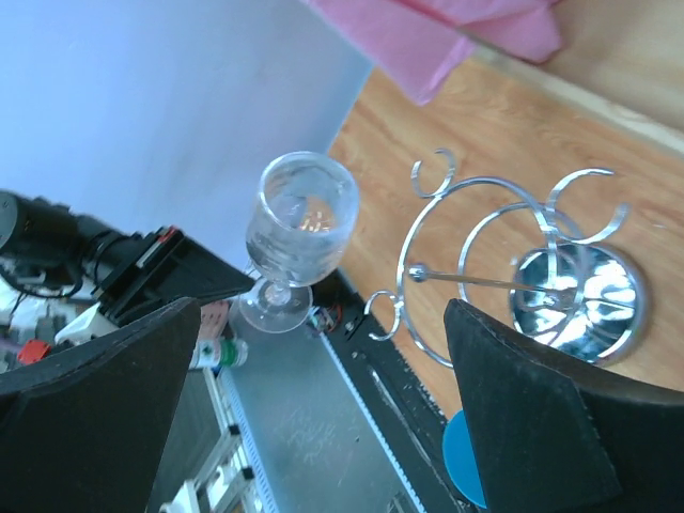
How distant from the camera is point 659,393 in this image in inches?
2.69

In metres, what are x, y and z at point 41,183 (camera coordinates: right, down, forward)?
(-0.539, -0.127, 0.745)

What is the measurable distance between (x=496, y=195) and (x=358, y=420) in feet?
1.412

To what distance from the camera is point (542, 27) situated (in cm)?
46.7

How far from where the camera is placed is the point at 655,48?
0.447 m

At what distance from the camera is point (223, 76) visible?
2.514ft

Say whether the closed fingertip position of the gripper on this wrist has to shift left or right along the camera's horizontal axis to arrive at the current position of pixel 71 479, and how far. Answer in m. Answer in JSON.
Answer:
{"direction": "left", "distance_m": 0.045}

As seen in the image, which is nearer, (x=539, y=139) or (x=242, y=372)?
(x=539, y=139)

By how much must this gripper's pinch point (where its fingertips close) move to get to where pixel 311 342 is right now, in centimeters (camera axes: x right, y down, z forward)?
(-4.8, 15.8, 68.4)

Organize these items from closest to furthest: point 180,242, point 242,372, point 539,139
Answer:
point 180,242
point 539,139
point 242,372

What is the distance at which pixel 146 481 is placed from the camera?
110 mm

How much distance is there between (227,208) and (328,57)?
1.295 feet

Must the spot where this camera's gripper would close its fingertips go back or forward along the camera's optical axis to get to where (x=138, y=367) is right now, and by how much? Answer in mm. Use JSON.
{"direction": "back", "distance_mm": 45}

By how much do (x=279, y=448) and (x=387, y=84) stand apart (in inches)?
29.93

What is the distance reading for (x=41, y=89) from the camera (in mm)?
657

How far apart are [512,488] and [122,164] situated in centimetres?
85.6

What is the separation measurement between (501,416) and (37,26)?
31.30 inches

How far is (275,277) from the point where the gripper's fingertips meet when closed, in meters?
0.131

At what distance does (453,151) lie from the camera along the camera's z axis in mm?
639

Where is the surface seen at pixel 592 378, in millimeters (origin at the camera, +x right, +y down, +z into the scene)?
(48, 24, 78)

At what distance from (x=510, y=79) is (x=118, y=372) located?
630 mm

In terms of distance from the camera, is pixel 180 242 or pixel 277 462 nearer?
pixel 180 242

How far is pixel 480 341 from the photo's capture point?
11.5cm

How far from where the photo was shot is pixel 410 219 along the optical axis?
68.7cm

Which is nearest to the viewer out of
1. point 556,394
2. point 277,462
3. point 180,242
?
point 556,394

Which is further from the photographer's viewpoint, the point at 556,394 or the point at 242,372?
the point at 242,372

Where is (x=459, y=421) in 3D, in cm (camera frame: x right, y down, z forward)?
(11.1, 15.5, 38.2)
